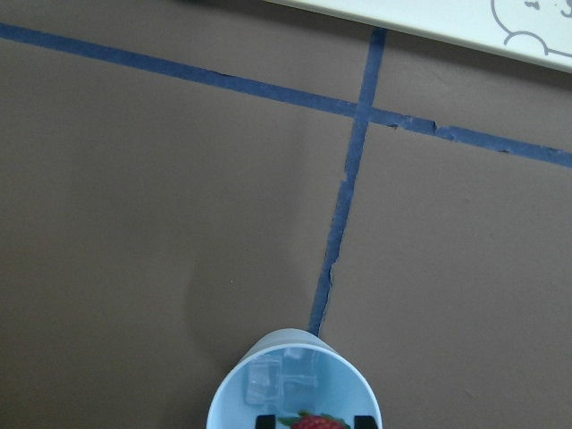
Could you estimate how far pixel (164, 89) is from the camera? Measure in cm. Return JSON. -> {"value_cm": 27.2}
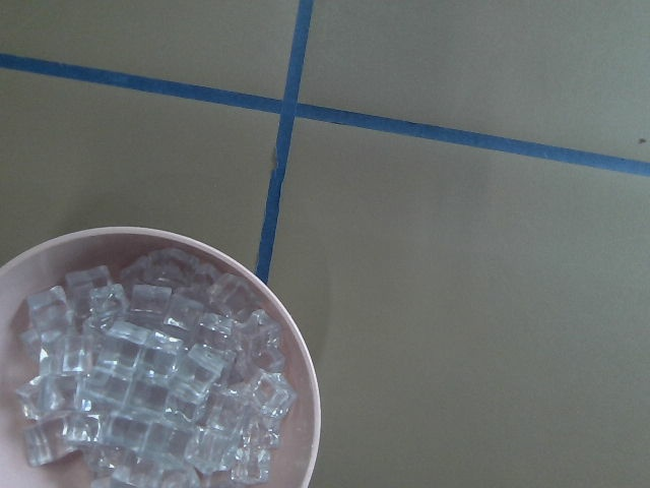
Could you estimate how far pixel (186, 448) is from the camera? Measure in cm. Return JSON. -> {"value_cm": 28.7}
